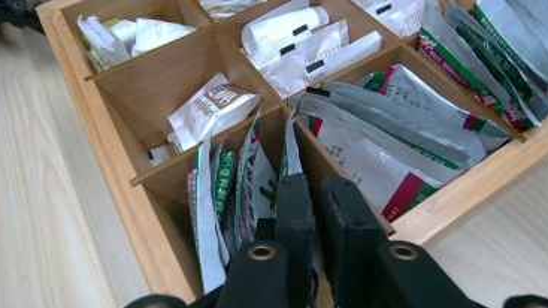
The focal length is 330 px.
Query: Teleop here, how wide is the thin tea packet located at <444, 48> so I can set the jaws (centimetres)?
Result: 1.4 cm
